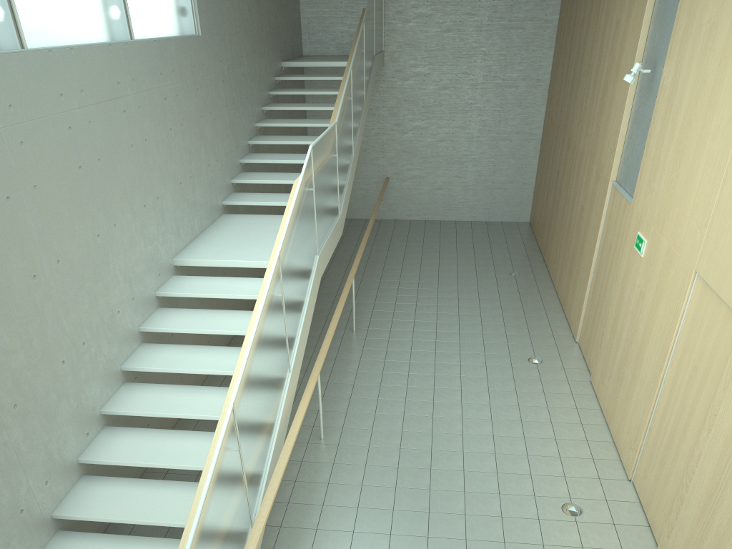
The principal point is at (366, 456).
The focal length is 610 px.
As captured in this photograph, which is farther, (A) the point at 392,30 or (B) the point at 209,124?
(A) the point at 392,30

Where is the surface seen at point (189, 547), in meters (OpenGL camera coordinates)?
(-0.92, -0.48, -3.18)

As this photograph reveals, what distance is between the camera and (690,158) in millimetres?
4786

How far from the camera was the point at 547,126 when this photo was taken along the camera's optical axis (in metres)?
11.4

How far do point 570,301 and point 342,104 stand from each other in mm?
4038

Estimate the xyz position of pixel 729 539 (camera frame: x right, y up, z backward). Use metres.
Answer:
(2.31, -0.53, -3.85)

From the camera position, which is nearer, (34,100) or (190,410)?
(34,100)

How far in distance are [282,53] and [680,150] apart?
7.76 meters

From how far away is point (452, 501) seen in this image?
18.3ft

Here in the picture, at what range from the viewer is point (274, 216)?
25.1 ft

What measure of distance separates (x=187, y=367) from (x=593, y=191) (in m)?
5.68

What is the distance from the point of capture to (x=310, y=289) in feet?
19.3

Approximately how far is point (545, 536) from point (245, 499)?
262 centimetres

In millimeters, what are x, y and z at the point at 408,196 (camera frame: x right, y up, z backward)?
(905, 5534, -12922)

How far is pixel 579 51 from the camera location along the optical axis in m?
9.04

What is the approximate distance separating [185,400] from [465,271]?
6786mm

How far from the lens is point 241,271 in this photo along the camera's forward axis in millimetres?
8670

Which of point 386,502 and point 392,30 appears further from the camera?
point 392,30

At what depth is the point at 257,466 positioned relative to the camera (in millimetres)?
4410

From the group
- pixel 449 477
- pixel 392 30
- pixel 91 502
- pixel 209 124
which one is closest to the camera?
pixel 91 502

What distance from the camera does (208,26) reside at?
6.97m

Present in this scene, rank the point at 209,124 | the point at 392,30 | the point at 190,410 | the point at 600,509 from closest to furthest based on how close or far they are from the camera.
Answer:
1. the point at 190,410
2. the point at 600,509
3. the point at 209,124
4. the point at 392,30

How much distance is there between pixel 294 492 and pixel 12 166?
10.7 feet
